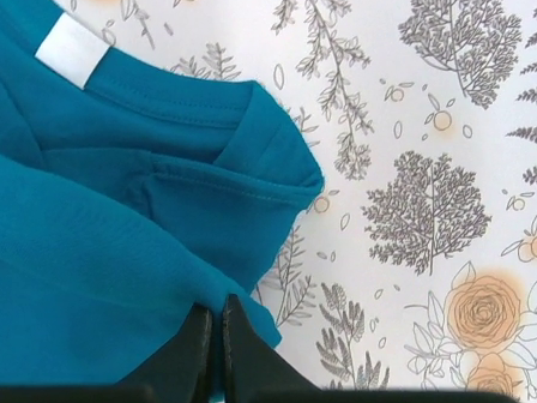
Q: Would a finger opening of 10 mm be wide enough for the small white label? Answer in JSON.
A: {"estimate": false}
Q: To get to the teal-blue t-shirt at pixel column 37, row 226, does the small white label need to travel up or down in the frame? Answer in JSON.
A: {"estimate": "down"}
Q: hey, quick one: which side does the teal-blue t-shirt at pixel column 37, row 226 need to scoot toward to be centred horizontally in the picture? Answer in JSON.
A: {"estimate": "right"}
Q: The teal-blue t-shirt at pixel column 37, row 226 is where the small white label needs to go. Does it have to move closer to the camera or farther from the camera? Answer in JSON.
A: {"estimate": "closer"}
